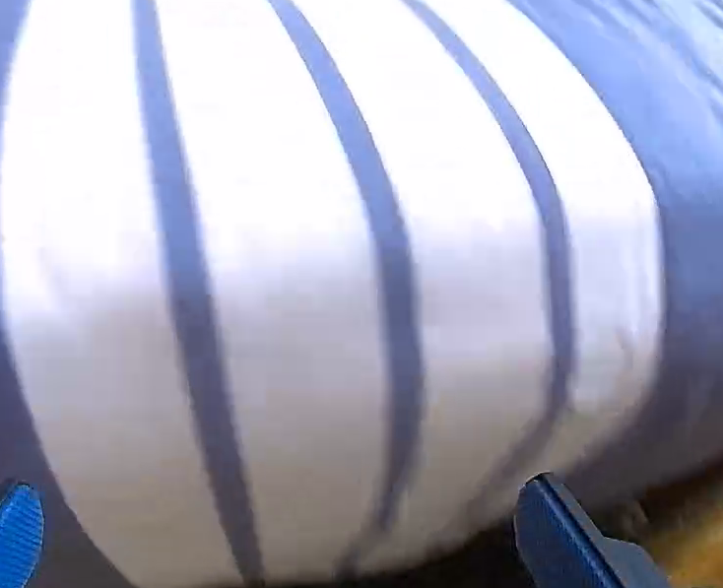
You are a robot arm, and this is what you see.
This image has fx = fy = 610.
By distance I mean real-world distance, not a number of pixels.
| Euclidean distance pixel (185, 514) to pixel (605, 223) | 6 inches |
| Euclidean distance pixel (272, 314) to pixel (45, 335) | 2 inches |
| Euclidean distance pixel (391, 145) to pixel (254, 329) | 3 inches |
